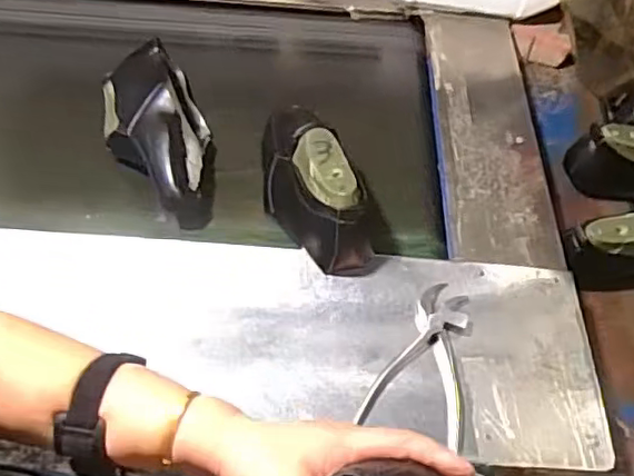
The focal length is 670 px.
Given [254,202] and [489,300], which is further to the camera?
[254,202]

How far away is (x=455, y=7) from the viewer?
3.422ft

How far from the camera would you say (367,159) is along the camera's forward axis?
86.0 cm

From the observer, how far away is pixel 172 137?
774 millimetres

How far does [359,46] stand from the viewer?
1.006 m

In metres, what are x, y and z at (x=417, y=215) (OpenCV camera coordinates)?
(0.121, -0.027, 0.804)

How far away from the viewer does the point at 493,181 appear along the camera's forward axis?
0.826 meters

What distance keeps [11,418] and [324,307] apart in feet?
1.098

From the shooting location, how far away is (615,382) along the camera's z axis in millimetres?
747

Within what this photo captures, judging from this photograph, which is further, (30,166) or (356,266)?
(30,166)

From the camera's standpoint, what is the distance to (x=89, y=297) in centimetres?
70.4

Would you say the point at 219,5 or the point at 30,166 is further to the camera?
the point at 219,5

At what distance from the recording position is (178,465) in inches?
16.67

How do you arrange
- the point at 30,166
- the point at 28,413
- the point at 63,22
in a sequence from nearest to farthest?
the point at 28,413, the point at 30,166, the point at 63,22

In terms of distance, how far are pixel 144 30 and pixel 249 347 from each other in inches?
22.38

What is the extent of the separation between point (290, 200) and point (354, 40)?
0.384 m

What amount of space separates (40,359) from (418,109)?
62.1 cm

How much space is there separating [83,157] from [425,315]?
482 millimetres

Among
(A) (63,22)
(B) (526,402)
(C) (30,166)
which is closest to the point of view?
(B) (526,402)

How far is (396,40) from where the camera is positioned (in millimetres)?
1004

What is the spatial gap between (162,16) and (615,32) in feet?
2.177

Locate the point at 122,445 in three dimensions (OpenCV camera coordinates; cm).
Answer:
(-12.5, 13.4, 42.9)

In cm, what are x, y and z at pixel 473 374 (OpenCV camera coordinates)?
(15.6, 13.6, 66.7)
